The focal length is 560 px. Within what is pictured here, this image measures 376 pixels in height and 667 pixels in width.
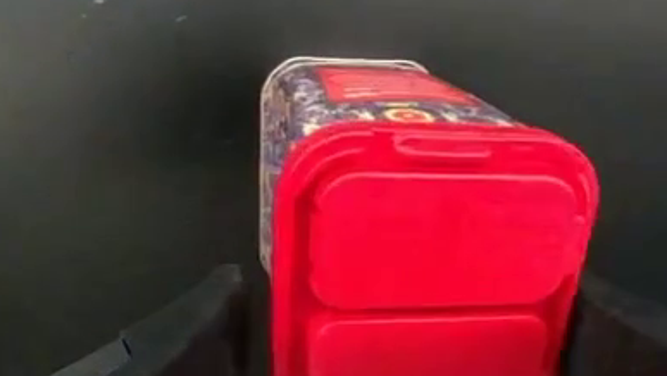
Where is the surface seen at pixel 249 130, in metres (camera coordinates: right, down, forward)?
(-0.023, -0.016, 0.154)

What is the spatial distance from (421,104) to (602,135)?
9.8 centimetres

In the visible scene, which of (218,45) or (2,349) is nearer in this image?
(218,45)

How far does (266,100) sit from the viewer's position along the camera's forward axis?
0.148 m

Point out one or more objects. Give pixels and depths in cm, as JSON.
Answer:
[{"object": "red spice tin", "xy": [426, 314], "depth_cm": 8.5}]

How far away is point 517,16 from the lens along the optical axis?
0.498ft

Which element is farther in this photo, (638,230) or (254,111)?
(638,230)

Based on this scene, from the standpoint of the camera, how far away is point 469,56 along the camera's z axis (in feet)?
0.507

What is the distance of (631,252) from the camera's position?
0.621ft

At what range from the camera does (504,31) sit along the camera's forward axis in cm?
15.3

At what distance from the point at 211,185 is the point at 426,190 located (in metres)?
0.094

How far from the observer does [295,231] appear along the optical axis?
8.0cm

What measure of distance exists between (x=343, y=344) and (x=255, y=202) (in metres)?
0.085

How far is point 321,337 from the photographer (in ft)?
0.272

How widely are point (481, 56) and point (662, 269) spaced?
10.8 cm

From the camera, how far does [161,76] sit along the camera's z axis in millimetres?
146

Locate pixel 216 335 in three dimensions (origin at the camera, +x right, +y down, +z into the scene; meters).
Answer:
(-0.017, 0.022, 0.082)
